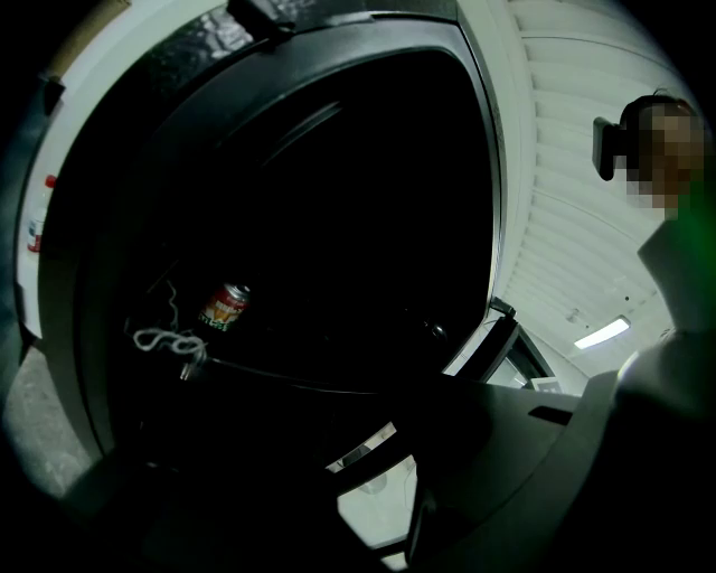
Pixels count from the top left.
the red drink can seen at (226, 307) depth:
209 millimetres
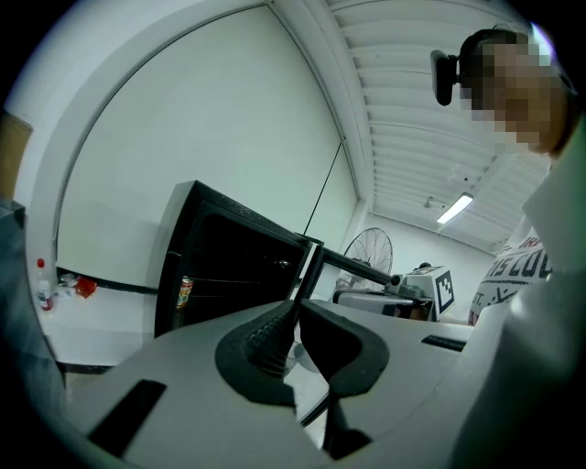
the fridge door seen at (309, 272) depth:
393 millimetres
